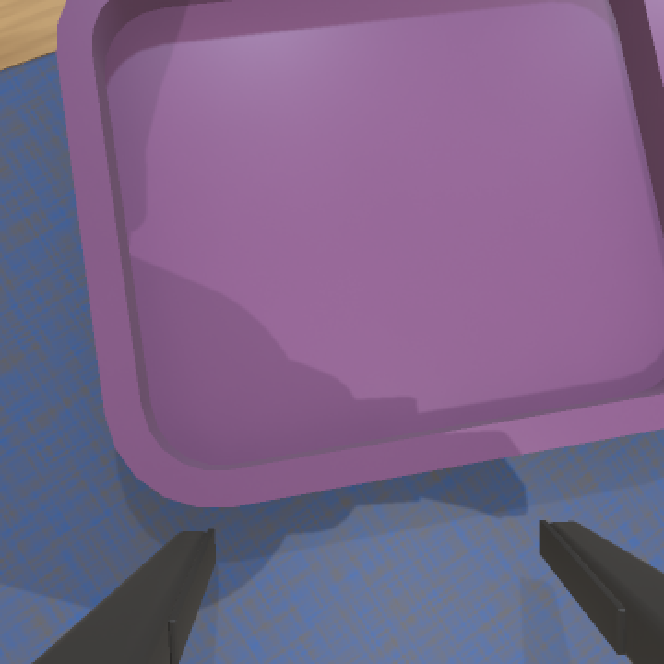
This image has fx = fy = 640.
Test item: indicate whether the spot at pixel (x=458, y=161) is located left or right of the gripper.
a: left
b: right
=> b
Looking through the gripper camera, what's the vertical distance between the gripper's aim line and the spot at pixel (x=458, y=161)?
a: 8.3 centimetres up
b: 8.3 centimetres down
=> a
What's the left-right and up-down distance between where the gripper is pointing and the tray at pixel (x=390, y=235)?
a: 0.4 centimetres right, then 6.5 centimetres down
b: 0.4 centimetres right, then 6.5 centimetres up
=> b
